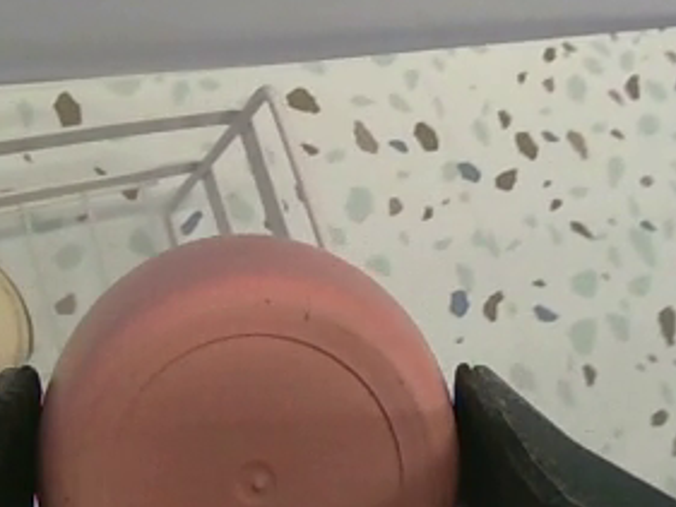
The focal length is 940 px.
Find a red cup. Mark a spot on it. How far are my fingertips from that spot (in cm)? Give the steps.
Where the fingertips would meet: pixel (256, 381), depth ≈ 14.8 cm
Red cup: pixel (246, 460), depth ≈ 12.0 cm
Ahead = object depth - fingertip depth = 12.0 - 14.8 = -2.8 cm
Right of the fingertips ≈ 0.0 cm
Down from the fingertips ≈ 0.6 cm
Straight-line distance = √(ahead² + right² + down²) = √((-2.8)² + 0.0² + 0.6²) = 2.9 cm
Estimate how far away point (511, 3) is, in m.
0.557
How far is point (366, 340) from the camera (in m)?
0.123
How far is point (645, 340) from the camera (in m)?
0.558
